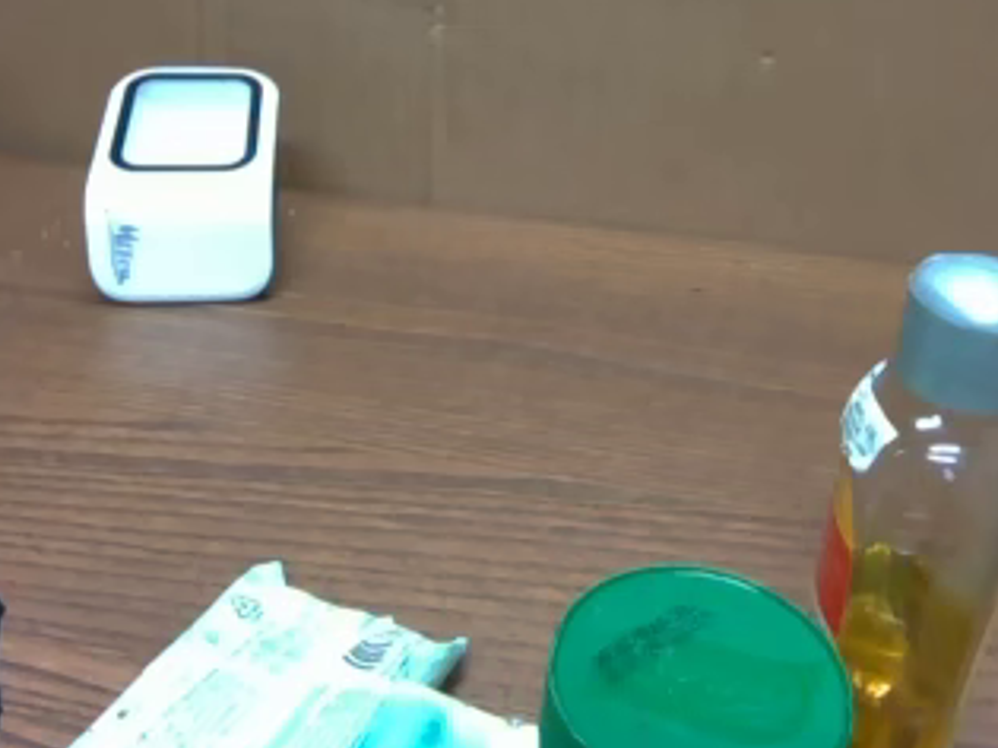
If the jar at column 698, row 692 were knocked straight sideways toward the closer of the photo's left and right edges, which edge would it head for, right or left?
Right
A puck slides from the jar horizontally toward the right border of the image. Will it go over the image's central vertical line?
No
